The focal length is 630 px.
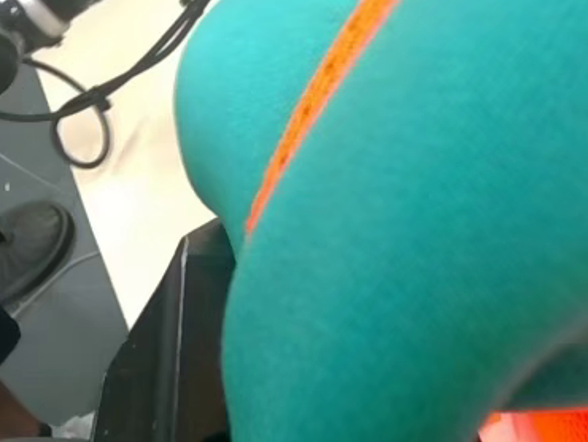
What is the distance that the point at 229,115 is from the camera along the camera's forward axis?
0.07 meters

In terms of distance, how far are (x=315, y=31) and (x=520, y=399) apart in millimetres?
44

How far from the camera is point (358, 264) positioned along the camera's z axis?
55mm

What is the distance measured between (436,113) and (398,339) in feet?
0.06

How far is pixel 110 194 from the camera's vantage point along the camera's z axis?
43.6 cm

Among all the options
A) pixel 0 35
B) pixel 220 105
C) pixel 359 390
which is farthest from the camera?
pixel 0 35

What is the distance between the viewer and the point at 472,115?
54 millimetres

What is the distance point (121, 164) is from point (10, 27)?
5.86 inches

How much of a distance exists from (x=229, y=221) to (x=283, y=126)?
0.049 feet

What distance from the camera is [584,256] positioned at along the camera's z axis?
0.181 feet

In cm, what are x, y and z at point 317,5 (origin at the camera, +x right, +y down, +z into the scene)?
(0.2, -2.4, 7.0)

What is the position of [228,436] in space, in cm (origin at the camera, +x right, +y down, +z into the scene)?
(-0.6, 2.1, 6.1)

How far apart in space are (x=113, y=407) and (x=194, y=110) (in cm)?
3.8

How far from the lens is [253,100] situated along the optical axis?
0.07 metres

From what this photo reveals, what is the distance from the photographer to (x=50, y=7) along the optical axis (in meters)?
0.33

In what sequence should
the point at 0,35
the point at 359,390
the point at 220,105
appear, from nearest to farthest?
the point at 359,390
the point at 220,105
the point at 0,35

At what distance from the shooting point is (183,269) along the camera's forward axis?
78mm

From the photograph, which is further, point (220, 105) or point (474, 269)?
point (220, 105)

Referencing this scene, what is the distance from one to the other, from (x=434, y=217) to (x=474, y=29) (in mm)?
16

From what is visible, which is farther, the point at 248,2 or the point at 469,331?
the point at 248,2

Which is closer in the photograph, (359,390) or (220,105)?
(359,390)

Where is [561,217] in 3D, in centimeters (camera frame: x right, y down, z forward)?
(2.2, 0.0, 5.4)

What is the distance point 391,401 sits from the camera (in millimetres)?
54
